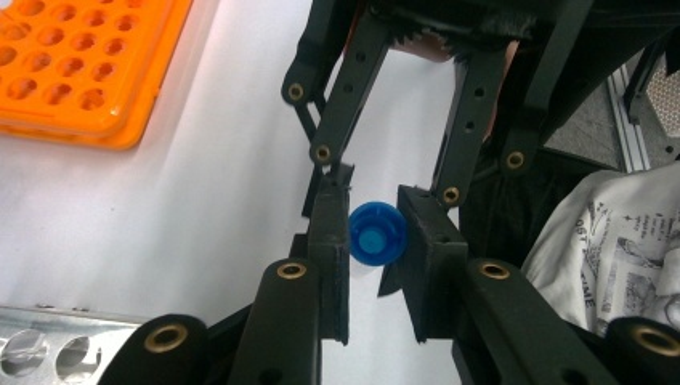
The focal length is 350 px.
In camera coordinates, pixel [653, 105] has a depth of 1.16 m.
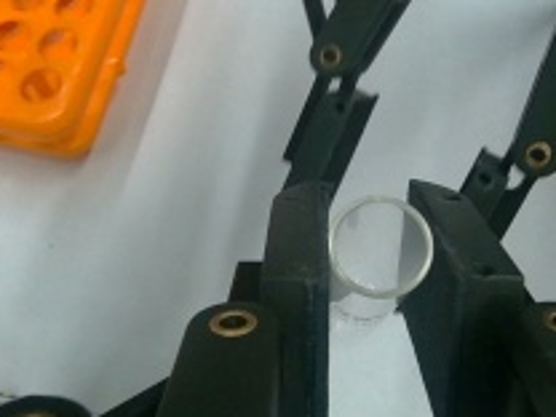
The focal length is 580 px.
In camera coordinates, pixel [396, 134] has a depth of 0.31 m.
